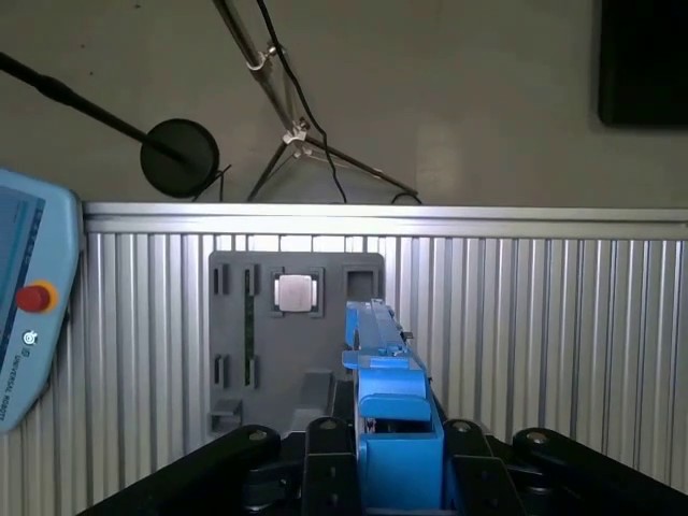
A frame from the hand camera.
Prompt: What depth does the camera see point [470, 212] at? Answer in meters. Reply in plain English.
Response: 0.502m.

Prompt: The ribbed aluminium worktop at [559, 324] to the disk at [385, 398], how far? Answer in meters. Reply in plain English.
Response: My estimate is 0.466m.

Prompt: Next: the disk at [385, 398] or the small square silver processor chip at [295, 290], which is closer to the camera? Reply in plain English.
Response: The disk is the nearer one.

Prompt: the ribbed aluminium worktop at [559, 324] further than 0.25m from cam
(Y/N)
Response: Y

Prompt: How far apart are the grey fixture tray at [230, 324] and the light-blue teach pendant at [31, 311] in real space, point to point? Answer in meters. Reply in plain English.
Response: They're about 0.211m apart.

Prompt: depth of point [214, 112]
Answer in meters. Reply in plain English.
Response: About 1.301m.

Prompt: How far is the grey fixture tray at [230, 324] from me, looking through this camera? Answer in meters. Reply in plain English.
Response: About 0.494m.

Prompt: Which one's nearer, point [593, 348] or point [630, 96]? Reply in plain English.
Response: Point [593, 348] is the nearer one.

